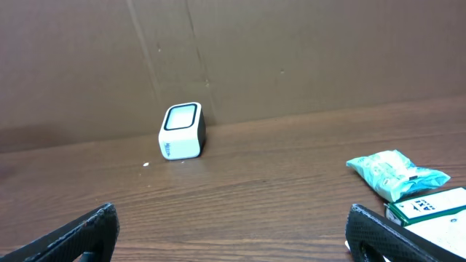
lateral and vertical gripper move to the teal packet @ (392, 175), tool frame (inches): right 8; down 4
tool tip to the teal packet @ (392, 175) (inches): 11
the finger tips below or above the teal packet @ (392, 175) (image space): below
